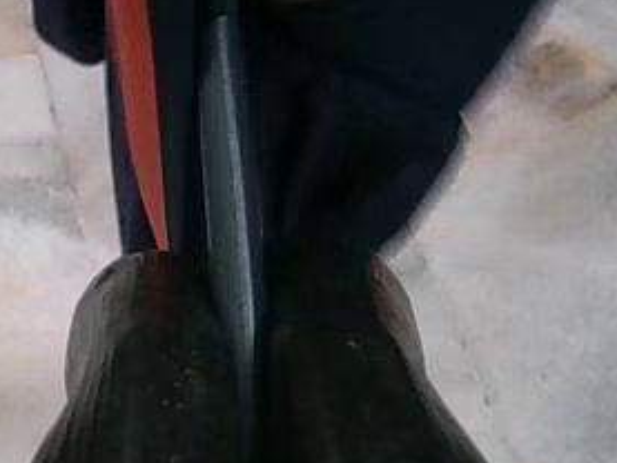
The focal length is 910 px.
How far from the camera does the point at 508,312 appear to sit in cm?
92.5

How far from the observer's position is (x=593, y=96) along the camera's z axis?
1.039m

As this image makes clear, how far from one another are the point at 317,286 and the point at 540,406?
84.2cm

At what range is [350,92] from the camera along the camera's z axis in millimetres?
117

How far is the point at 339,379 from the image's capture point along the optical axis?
2.58 inches

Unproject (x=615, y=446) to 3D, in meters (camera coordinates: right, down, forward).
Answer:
(0.273, 0.194, 0.862)

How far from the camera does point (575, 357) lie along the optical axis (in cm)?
90.1

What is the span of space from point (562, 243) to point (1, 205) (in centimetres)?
57.8

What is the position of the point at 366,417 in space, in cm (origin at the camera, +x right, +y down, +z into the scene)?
(0.4, 1.3, 6.3)

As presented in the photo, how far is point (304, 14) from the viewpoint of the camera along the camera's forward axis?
10.6 cm

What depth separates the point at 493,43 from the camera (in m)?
0.120

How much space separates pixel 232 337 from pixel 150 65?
1.32 inches

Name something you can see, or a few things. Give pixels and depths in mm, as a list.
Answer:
- navy cloth (379, 63): 116 mm

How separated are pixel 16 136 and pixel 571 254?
590mm

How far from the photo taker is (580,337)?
91.2 centimetres
